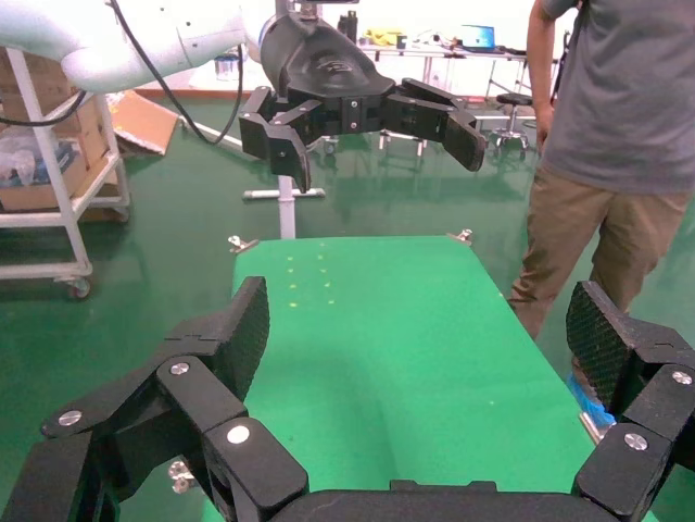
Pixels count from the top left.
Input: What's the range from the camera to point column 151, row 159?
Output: 354.8 cm
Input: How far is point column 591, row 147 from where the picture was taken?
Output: 109.8 cm
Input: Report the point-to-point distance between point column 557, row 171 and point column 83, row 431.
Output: 126.9 cm
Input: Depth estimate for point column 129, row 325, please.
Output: 192.1 cm
